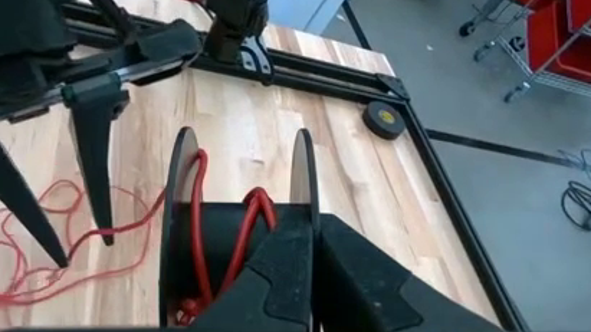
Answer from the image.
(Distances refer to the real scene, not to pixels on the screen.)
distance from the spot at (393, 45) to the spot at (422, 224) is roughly 2356 mm
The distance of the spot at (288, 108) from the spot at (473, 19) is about 3178 mm.
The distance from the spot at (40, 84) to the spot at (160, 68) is 67 mm.
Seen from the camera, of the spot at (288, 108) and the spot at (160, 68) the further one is the spot at (288, 108).
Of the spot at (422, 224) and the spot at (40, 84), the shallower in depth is the spot at (40, 84).
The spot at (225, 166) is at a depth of 613 mm.
